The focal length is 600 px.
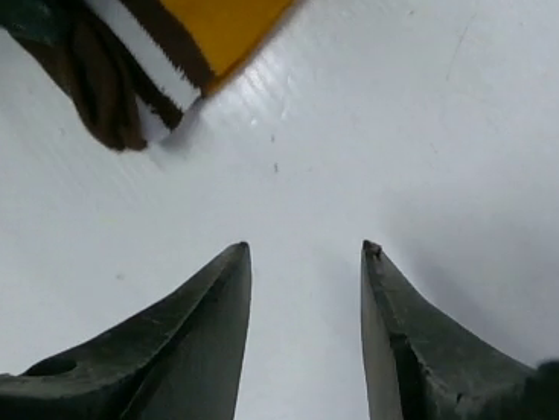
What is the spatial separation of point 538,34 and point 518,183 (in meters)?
0.046

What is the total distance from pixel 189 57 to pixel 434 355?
15.1 centimetres

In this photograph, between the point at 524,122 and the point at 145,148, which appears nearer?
the point at 524,122

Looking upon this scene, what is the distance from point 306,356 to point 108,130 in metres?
0.107

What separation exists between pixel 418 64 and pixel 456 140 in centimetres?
2.7

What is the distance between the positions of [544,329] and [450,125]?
0.075 m

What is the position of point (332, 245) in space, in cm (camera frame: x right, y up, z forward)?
(1.9, -1.2, 21.0)

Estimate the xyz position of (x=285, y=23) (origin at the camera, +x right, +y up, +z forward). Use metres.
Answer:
(0.002, 0.062, 0.196)

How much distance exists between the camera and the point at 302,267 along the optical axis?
21.6 cm

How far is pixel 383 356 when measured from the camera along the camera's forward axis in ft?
0.315

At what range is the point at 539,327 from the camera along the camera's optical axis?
7.64 inches

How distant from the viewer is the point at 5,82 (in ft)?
0.777

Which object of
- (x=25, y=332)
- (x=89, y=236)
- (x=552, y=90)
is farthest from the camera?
(x=25, y=332)

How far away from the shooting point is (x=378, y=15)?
0.611ft

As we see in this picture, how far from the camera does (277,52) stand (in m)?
0.200

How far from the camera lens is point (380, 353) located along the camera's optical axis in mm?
102

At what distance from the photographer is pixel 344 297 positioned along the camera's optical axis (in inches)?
8.40

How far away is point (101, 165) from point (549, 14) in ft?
0.542

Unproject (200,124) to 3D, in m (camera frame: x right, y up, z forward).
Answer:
(-0.028, 0.031, 0.215)

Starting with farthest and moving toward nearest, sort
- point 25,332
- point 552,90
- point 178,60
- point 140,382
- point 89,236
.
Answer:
point 25,332, point 89,236, point 178,60, point 552,90, point 140,382

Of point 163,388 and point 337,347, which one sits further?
point 337,347

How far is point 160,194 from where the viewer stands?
0.227m

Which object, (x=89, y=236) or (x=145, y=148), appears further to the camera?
(x=89, y=236)
